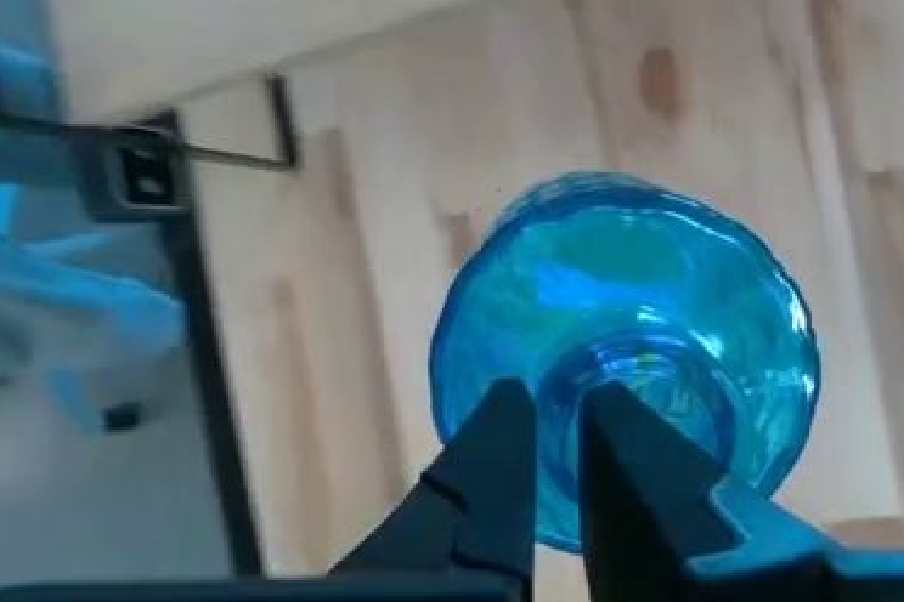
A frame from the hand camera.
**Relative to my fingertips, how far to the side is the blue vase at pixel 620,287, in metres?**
0.010 m to the right

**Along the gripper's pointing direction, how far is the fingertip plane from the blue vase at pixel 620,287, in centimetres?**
About 1.1 cm

